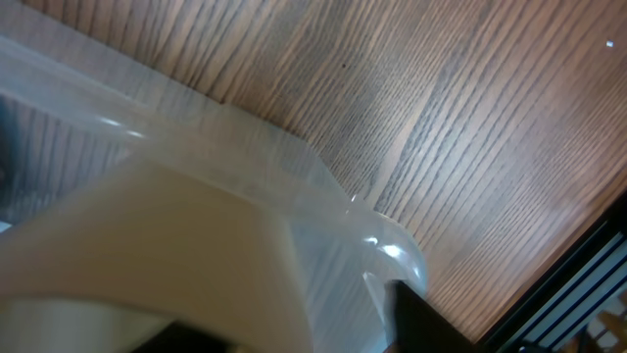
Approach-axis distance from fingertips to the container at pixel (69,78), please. roughly 12.2cm
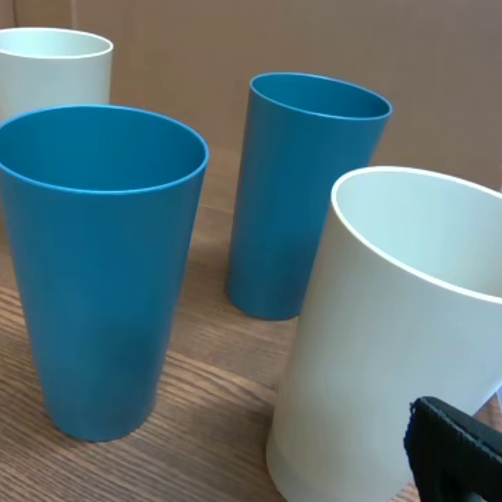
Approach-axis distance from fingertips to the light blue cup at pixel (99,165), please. roughly 16.3cm
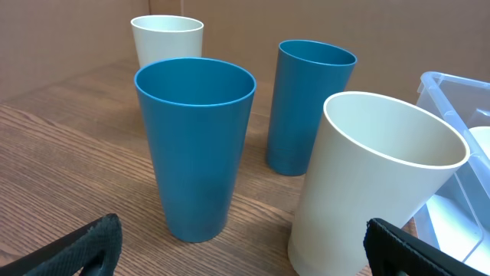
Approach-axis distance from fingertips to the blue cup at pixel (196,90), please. roughly 16.1cm
